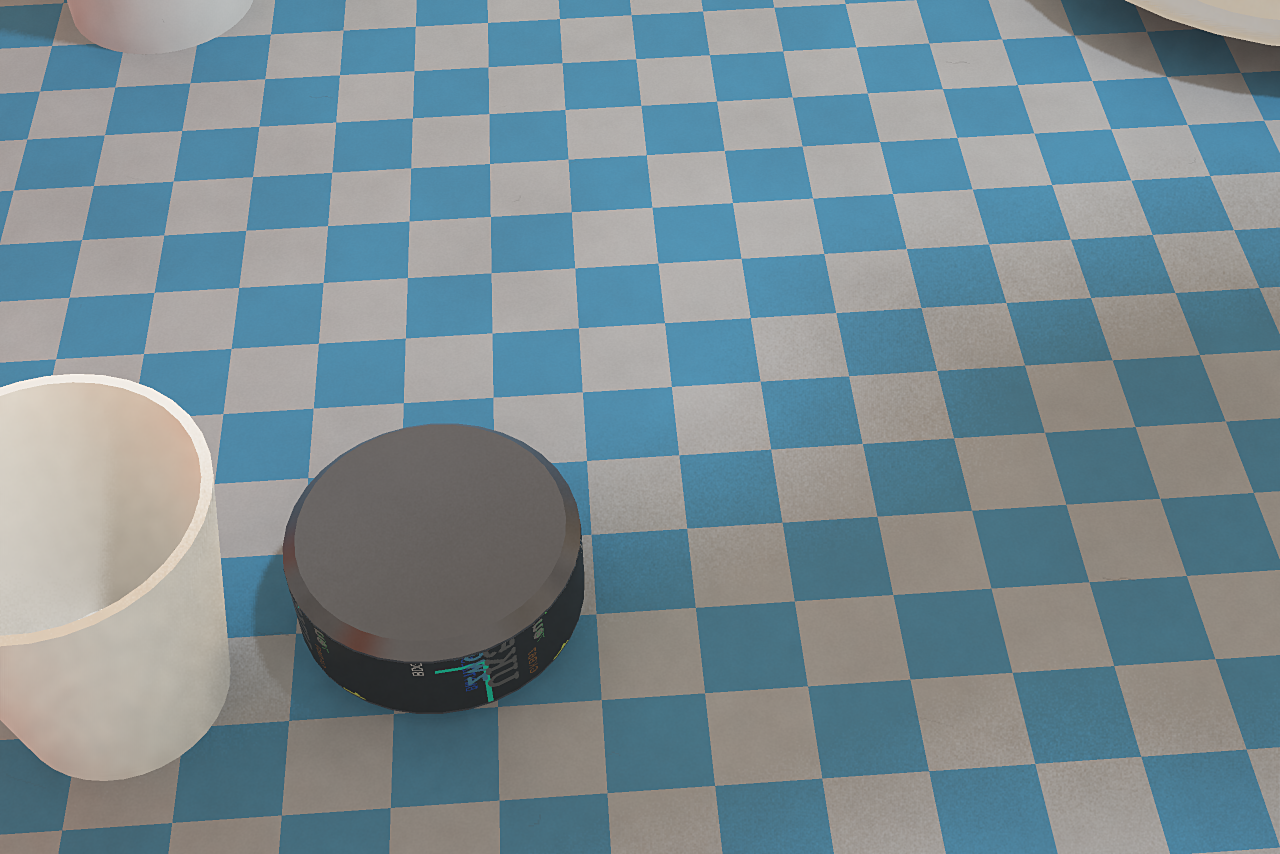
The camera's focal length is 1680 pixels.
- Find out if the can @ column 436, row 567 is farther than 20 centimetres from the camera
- Yes.
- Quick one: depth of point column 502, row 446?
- 49.6 centimetres.
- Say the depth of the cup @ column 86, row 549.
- 48.2 centimetres.
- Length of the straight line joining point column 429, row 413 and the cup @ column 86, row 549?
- 12.0 centimetres.
